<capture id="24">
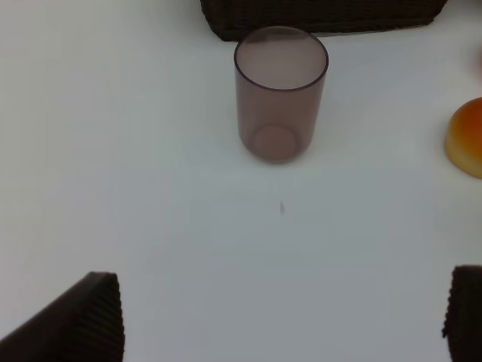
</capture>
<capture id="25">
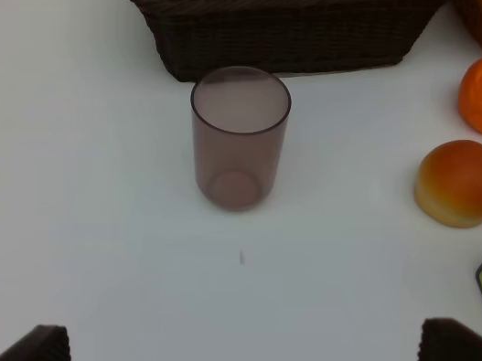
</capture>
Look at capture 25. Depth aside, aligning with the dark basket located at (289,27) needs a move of 5.1 cm right and 2.8 cm up.
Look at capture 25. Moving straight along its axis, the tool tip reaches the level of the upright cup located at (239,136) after 23.9 cm.
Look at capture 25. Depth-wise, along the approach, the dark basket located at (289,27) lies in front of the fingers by 39.7 cm.
